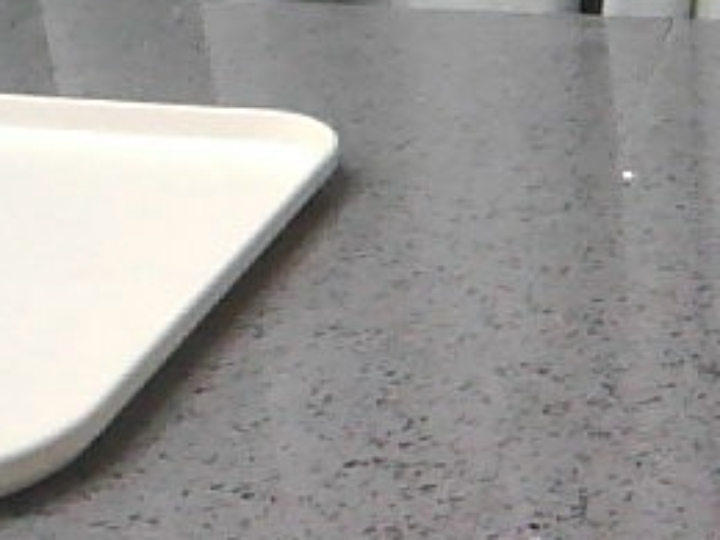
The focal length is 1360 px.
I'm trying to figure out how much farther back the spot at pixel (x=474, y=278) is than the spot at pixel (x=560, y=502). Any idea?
Approx. 4 inches.

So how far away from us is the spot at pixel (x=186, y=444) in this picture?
Approx. 12 inches.

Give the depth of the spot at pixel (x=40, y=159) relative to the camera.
Approx. 19 inches.

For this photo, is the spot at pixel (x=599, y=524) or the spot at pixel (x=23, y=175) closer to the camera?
The spot at pixel (x=599, y=524).

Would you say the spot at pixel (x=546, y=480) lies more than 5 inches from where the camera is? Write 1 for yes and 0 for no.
1

